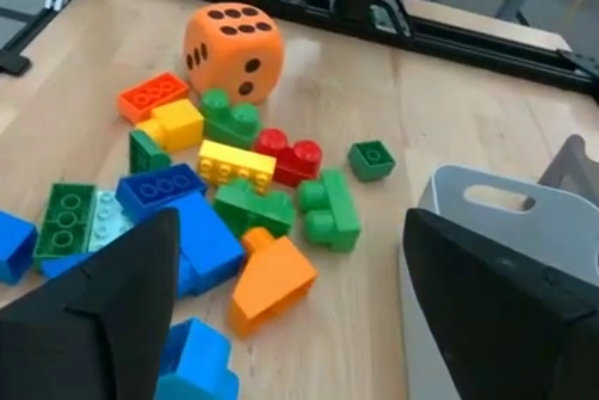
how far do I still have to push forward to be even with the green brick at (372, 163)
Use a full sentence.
Along the gripper's pointing direction, the green brick at (372, 163) lies ahead of the fingertips by 0.299 m.
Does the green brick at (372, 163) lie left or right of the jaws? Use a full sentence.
The green brick at (372, 163) is positioned to the gripper's right.
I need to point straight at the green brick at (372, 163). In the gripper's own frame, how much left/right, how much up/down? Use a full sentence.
To line the gripper up with the green brick at (372, 163) in its own frame, it should move 0.102 m right and 0.106 m down.
